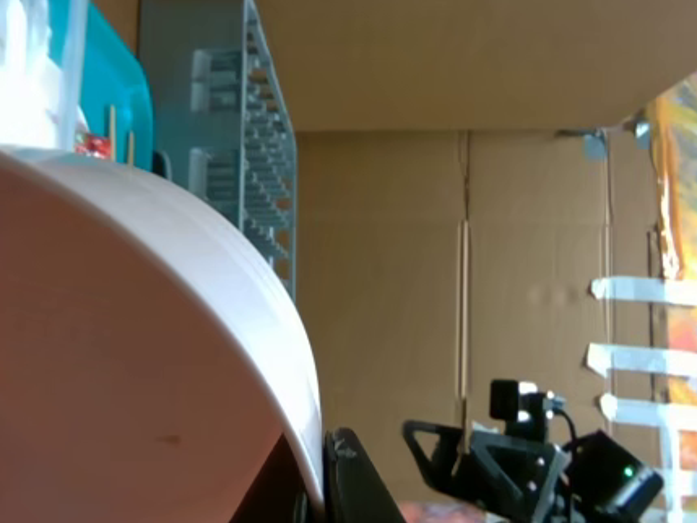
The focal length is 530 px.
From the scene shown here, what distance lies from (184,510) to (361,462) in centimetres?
7.5

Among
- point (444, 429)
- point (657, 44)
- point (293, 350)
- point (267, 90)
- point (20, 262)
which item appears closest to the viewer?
point (293, 350)

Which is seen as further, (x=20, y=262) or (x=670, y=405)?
(x=670, y=405)

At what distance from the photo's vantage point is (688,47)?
81.7 centimetres

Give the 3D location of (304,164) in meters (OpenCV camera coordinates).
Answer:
(-0.096, -0.209, 1.141)

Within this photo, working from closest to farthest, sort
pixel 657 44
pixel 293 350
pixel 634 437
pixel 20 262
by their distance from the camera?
pixel 293 350 → pixel 20 262 → pixel 657 44 → pixel 634 437

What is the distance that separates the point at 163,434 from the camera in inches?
5.10

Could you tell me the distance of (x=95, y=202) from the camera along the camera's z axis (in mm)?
66

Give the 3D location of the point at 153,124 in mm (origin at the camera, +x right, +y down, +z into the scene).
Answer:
(-179, -126, 474)

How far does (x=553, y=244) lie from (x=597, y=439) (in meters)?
0.684

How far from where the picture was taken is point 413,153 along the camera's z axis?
1.150m

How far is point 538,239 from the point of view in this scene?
1147 mm

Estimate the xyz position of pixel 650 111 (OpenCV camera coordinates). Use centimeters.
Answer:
(64.1, -32.0, 115.0)

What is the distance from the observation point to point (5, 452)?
131 millimetres

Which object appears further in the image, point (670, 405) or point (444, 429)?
point (670, 405)

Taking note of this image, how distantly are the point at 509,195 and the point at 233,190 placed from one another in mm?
807

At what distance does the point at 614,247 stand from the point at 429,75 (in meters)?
0.579

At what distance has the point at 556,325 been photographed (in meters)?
1.140

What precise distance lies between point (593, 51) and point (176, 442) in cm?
88.2

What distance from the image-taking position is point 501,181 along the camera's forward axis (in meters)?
1.151

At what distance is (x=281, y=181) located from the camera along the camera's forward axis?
0.890 meters

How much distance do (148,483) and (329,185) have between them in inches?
40.71

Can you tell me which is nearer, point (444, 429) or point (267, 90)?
point (444, 429)
